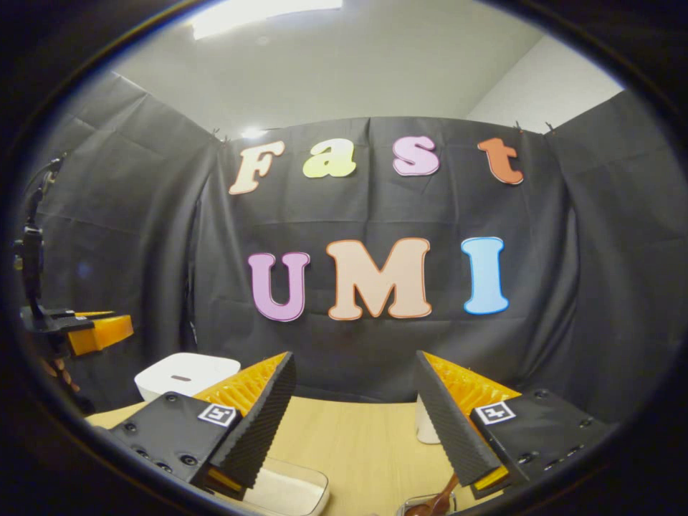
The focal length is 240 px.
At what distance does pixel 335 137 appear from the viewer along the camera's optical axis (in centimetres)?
94.7

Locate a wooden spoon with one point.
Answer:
[441, 500]

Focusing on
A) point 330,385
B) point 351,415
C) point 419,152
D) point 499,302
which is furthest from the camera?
point 419,152

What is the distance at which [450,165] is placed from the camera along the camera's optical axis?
82.0 cm

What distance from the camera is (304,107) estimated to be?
1213 mm

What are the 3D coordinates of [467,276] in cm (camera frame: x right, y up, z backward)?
(42.2, -6.9, -70.4)

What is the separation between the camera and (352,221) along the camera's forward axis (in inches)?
32.51

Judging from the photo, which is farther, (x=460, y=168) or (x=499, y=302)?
(x=460, y=168)

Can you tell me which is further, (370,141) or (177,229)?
(370,141)

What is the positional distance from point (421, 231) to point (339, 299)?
1.299 feet

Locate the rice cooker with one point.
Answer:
[185,373]

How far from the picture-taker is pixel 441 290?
0.718 metres

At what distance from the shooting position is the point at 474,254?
0.710m

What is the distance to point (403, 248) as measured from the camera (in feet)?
2.546

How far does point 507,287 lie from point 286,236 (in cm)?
83.8

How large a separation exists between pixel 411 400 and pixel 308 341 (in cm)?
45.8

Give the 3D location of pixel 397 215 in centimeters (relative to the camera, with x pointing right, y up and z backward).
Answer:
(19.4, 17.8, -81.3)

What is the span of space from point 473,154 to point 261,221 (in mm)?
990

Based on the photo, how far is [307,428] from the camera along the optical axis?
1.502 feet
